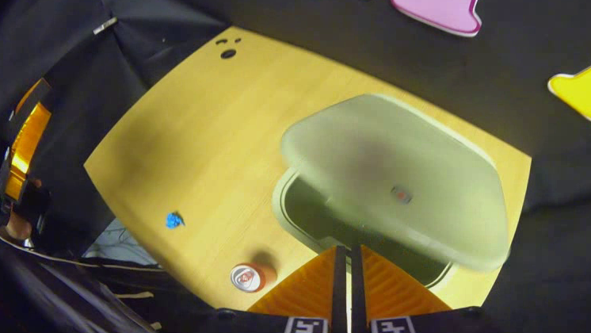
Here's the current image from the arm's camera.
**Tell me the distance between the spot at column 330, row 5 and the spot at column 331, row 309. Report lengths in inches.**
From the spot at column 330, row 5 to the spot at column 331, row 309 it is 20 in.

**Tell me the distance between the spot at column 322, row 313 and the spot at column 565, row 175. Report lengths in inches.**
From the spot at column 322, row 313 to the spot at column 565, row 175 it is 28 in.

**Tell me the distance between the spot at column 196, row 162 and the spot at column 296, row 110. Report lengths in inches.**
From the spot at column 196, row 162 to the spot at column 296, row 110 it is 11 in.

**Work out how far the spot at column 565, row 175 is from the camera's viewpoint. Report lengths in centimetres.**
The distance between the lens and the spot at column 565, row 175 is 38 cm.

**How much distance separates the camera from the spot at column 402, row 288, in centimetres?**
Looking through the camera, the spot at column 402, row 288 is about 10 cm away.

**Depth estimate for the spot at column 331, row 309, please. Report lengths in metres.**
The camera is separated from the spot at column 331, row 309 by 0.09 m.

